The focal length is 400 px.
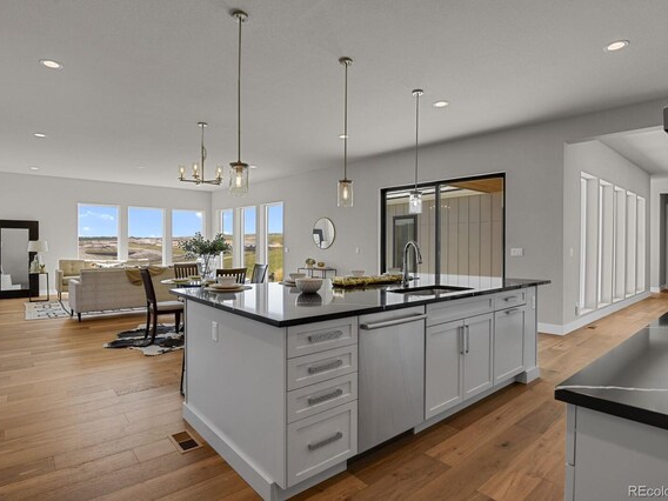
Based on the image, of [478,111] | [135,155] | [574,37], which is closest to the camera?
[574,37]

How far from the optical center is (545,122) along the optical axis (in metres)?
5.18

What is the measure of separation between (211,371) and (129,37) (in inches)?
99.0

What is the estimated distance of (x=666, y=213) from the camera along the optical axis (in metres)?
10.5

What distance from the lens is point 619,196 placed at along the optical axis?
7.48 m

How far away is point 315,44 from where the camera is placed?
10.3ft

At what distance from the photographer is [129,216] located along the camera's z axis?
34.6 feet

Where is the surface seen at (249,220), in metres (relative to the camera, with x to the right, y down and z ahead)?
(-2.25, -0.80, 10.79)

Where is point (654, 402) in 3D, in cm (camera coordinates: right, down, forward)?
(64, 30, 82)

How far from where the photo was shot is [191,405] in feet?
8.70

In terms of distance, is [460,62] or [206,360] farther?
[460,62]

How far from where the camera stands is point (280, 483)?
1.79 meters

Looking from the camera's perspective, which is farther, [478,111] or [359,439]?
[478,111]

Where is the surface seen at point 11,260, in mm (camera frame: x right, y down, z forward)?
(-7067, 220, 8754)

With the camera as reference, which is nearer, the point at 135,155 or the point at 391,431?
the point at 391,431

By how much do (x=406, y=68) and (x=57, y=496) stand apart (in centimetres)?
377

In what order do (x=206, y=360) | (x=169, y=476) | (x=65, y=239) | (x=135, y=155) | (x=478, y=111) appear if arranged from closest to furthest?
1. (x=169, y=476)
2. (x=206, y=360)
3. (x=478, y=111)
4. (x=135, y=155)
5. (x=65, y=239)

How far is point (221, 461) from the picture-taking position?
2190 mm

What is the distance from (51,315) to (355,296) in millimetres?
6261

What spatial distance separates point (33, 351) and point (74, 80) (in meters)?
2.91

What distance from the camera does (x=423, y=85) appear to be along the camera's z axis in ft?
13.0

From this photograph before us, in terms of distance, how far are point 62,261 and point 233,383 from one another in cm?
857

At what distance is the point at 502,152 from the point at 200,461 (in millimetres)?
5197
